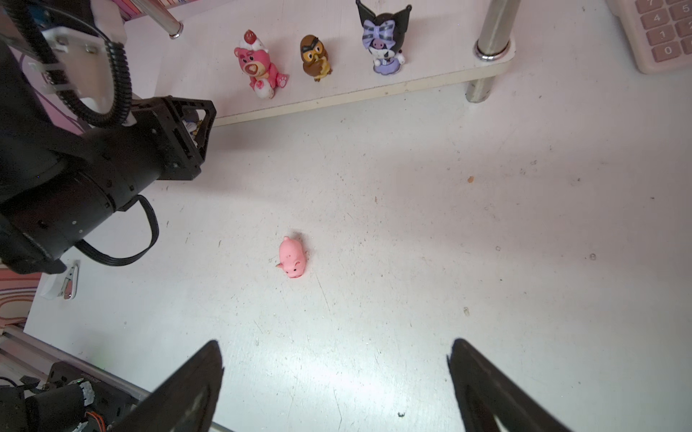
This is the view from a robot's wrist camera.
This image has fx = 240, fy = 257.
Vertical direction of the brown figurine from the pink pig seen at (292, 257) in the frame: up
The way the pink pig must go, vertically in the frame, to land at the pink bear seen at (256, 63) is up.
